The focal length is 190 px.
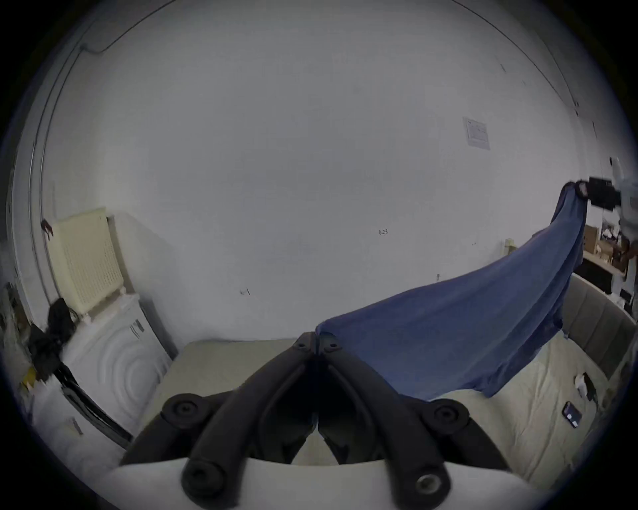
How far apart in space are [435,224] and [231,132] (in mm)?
971

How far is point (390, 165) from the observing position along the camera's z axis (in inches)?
26.82

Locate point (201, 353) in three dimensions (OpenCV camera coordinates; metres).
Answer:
(-0.582, 0.481, 0.730)

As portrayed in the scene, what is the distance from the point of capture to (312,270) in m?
0.79

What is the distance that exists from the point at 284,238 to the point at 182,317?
0.73 m

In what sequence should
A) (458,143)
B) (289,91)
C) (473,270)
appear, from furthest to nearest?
(473,270) → (458,143) → (289,91)

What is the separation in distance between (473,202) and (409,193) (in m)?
0.45

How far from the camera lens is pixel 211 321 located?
82.6cm

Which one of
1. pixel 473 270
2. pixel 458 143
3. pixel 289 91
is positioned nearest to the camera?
pixel 289 91

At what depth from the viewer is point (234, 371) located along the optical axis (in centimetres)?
65.0

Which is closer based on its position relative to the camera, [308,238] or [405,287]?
[308,238]

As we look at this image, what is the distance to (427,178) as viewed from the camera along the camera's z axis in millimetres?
710

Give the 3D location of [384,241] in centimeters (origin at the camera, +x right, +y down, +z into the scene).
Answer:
(28.2, -6.2, 78.1)

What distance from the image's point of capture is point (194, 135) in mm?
557

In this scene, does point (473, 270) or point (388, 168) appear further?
point (473, 270)

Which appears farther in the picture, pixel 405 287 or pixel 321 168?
pixel 405 287

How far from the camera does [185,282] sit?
0.75 m

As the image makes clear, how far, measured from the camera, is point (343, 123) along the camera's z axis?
2.012 ft

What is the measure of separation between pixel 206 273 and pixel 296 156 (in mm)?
626

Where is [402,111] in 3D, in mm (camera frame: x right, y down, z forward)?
(360, -626, 604)

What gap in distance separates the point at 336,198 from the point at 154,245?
875 mm

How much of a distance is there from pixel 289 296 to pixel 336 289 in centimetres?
21.0

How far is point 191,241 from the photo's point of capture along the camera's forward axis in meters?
0.70
